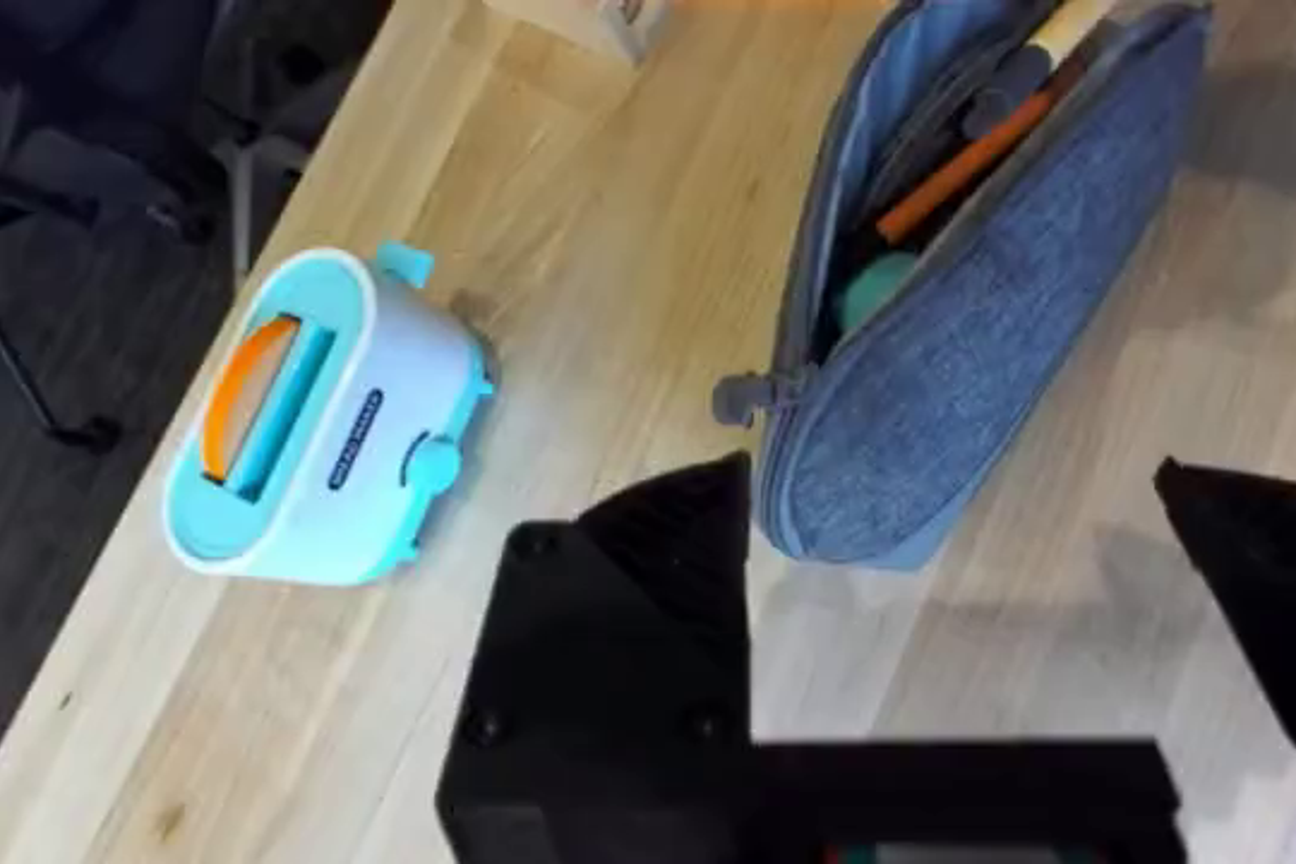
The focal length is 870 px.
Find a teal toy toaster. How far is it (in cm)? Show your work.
Location: (320, 452)
Opposite edges: (266, 577), (415, 249)
Span in pixels = √((415 - 266)² + (577 - 249)²) = 360 px
Actual span ≈ 14.8 cm
Depth = focal length × actual span / span in pixels = 870 × 14.8 / 360 = 35.8 cm
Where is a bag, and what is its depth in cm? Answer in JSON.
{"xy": [896, 399], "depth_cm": 28.0}
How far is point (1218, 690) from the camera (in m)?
0.31
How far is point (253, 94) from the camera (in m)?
1.75
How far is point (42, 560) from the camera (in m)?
1.77
